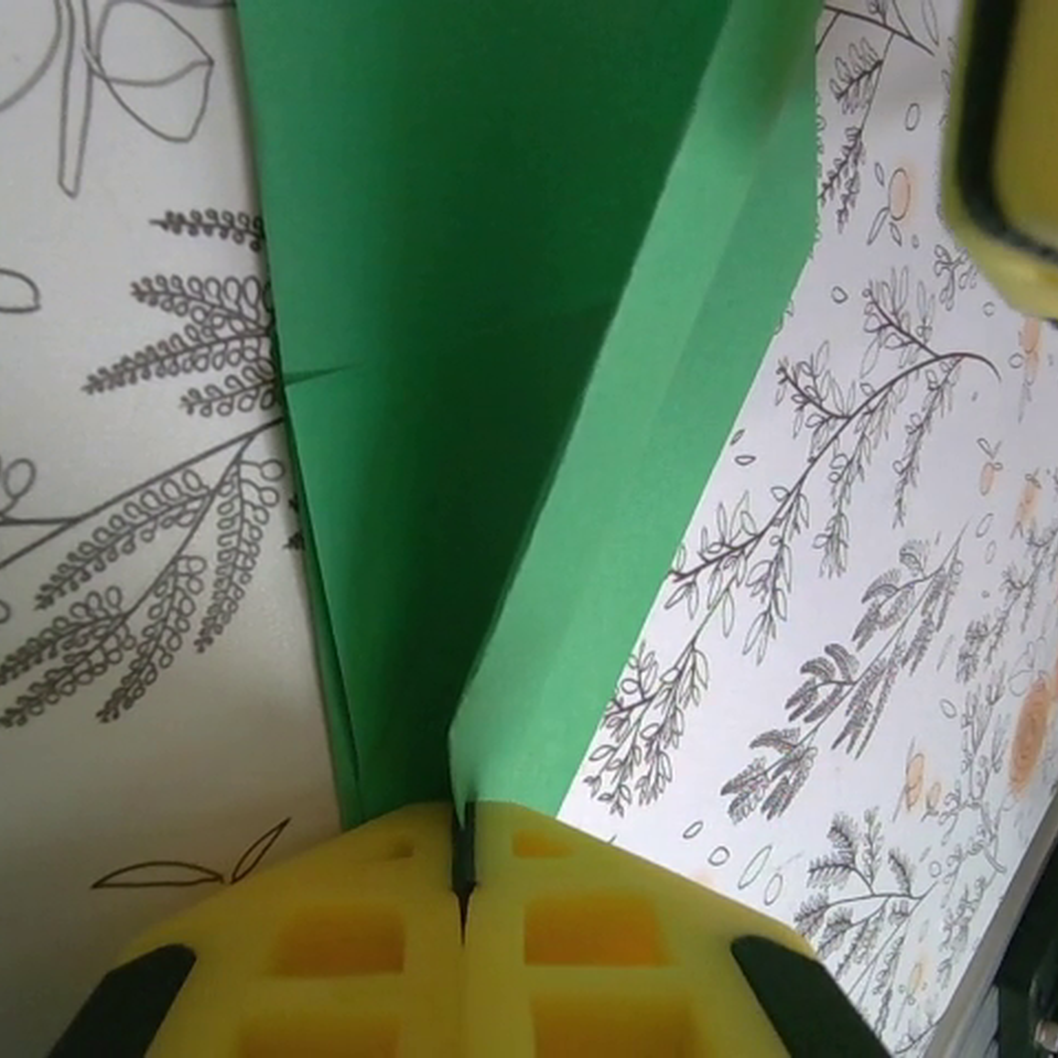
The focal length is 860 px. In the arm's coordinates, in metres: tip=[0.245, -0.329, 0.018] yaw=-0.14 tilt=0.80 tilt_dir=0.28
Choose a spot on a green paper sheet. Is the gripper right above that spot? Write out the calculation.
Green paper sheet: at (461, 329)
Going straight down, the gripper lands at: (438, 832)
Error right in the picture ≈ -0.002 m
Error up in the picture ≈ 0.054 m
Picture right, in the arm's axes = (cos(yaw), sin(yaw)) = (cos(-0.14), sin(-0.14)) = (0.990, -0.140)
Picture up, in the arm's axes = (-sin(yaw), cos(yaw)) = (0.140, 0.990)
Move = error right * picture right + error up * picture up = -0.002 * (0.990, -0.140) + 0.054 * (0.140, 0.990) = (0.006, 0.054) m
Goal = tip + move = (0.245, -0.329) + (0.006, 0.054) = (0.251, -0.275) m
Length of the move = sqrt(0.006^2 + 0.054^2) = 0.054 m
Lined up (within 0.02 m)? 0.054 >= 0.02, so no
